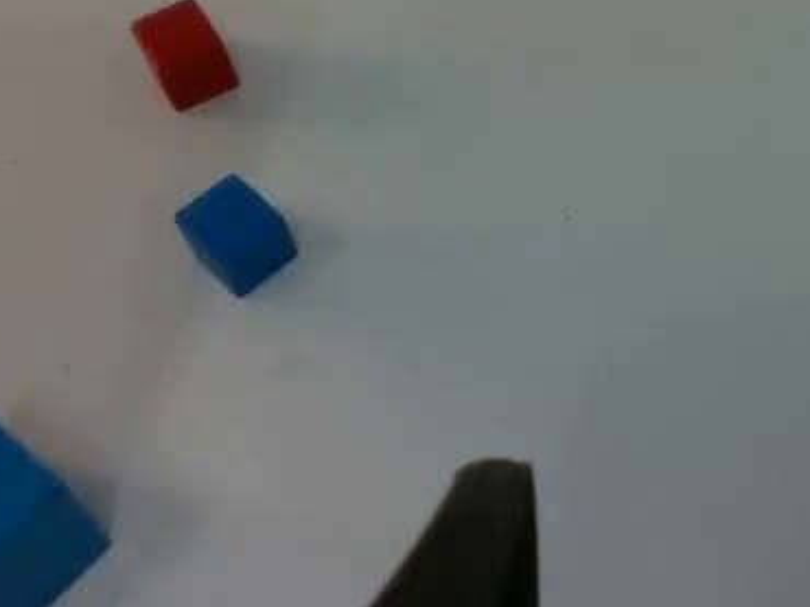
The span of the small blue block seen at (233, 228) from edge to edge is 0.031 m.
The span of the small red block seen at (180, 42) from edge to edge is 0.028 m.
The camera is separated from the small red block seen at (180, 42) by 0.538 m.
